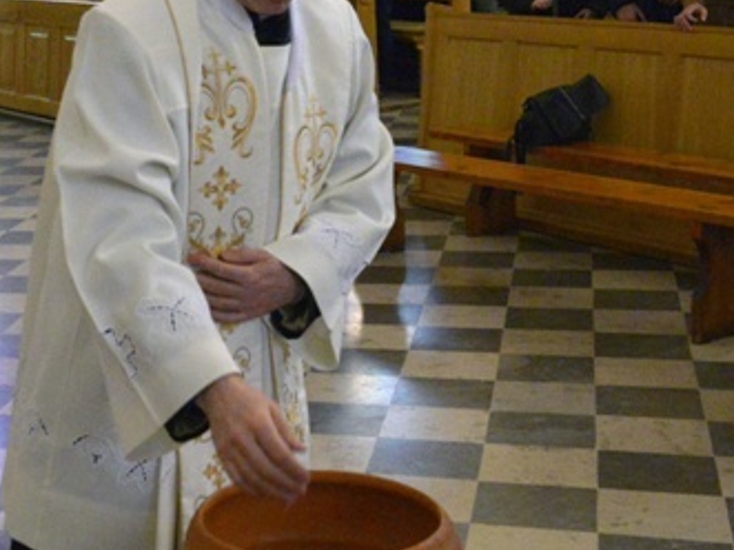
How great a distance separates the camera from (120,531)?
243 centimetres

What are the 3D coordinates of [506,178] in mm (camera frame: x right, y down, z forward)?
(590, -409, 7338)

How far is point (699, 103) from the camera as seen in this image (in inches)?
289

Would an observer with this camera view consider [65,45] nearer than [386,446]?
No

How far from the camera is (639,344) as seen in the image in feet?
20.3

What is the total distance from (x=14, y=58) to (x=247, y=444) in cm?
1110

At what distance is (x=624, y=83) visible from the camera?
7.69 meters

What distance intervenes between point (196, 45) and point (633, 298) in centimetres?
472

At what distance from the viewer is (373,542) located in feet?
6.55

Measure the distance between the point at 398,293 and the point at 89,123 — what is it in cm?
482

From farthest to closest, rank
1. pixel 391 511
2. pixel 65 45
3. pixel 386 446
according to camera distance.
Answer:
pixel 65 45
pixel 386 446
pixel 391 511

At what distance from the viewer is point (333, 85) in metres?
2.53

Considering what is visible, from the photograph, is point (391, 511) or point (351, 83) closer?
point (391, 511)

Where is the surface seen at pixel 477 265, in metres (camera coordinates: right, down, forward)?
(0.48, -0.04, 7.50)

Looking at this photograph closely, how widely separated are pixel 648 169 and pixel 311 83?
4.98m

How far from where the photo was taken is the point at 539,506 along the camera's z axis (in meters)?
4.64

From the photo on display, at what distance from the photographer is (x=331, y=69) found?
8.28ft

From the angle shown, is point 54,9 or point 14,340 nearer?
point 14,340

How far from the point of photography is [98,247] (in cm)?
215

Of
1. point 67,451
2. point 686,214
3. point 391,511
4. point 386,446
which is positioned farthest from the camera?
point 686,214

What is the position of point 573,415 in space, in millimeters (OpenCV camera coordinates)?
(639, 437, 5425)

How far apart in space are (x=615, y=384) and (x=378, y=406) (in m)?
0.80

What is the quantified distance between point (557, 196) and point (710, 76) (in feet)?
2.89
